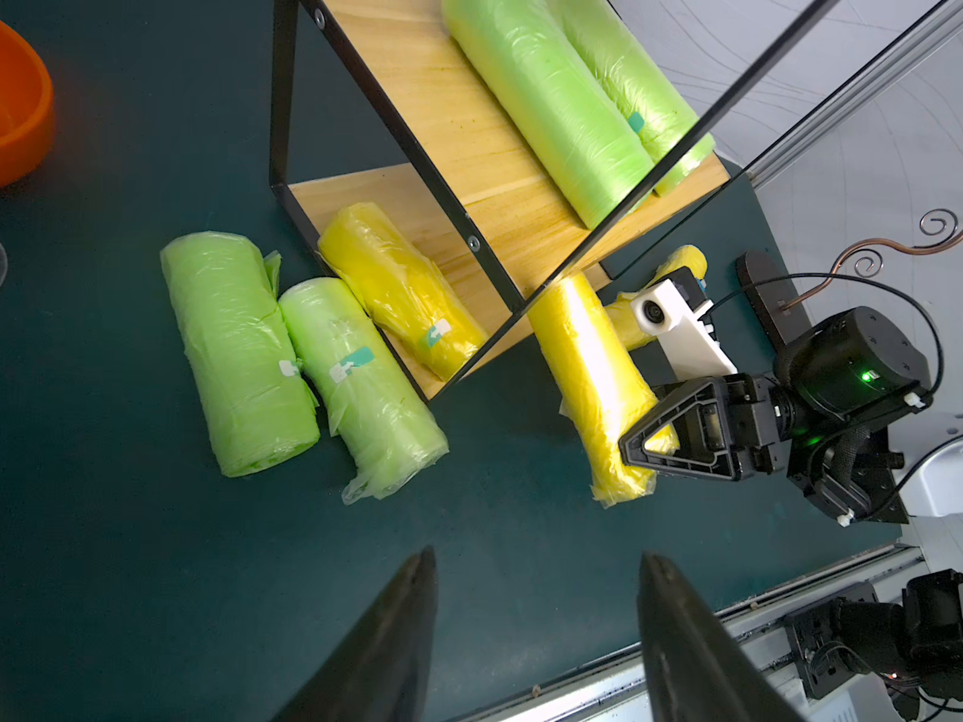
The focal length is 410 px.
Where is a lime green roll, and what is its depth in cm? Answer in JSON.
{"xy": [259, 402], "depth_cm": 22.4}
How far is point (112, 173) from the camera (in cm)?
27.2
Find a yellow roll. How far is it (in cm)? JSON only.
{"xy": [399, 287], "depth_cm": 28.0}
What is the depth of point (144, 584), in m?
0.211
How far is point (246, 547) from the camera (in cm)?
23.6
